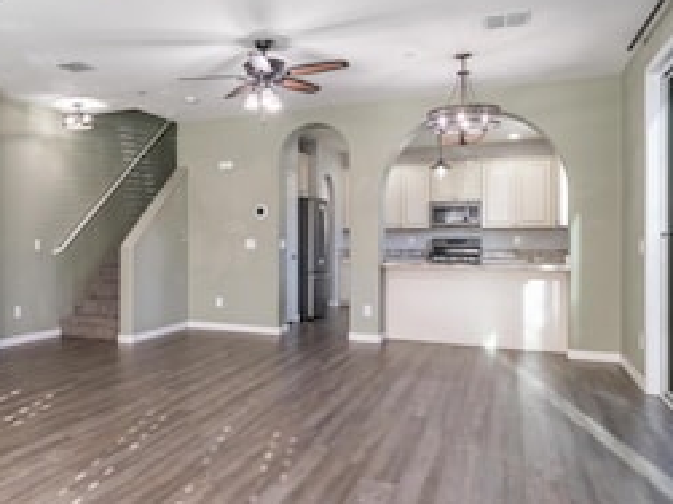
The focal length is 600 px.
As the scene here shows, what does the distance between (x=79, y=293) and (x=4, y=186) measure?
1.96m

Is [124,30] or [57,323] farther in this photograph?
[57,323]

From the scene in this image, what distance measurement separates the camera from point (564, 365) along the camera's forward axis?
707 cm

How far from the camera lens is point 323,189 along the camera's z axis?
11.2 m

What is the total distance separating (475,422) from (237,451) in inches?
74.0

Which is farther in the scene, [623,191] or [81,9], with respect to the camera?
[623,191]

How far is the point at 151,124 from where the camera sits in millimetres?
9041

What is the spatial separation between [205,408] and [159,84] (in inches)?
145

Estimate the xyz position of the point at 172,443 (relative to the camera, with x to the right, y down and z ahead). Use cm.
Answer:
(-107, 122, 370)

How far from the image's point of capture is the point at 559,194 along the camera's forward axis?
31.1 ft

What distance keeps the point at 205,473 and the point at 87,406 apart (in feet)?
5.16

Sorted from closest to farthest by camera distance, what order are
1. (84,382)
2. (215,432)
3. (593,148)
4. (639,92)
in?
(215,432), (84,382), (639,92), (593,148)

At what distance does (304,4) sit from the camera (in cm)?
444

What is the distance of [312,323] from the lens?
946 centimetres

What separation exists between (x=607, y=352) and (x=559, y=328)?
0.54 m

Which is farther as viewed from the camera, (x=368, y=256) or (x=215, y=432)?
(x=368, y=256)

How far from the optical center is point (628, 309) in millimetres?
6877

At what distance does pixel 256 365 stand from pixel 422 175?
16.7 feet

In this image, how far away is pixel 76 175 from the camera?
7.61m

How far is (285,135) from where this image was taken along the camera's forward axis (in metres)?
8.07

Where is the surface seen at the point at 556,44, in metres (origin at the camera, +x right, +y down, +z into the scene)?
(1.76, -1.83, 5.98)

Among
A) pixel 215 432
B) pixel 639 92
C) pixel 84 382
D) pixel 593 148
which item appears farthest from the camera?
pixel 593 148

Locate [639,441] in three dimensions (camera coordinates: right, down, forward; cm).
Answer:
(179, 120, 464)
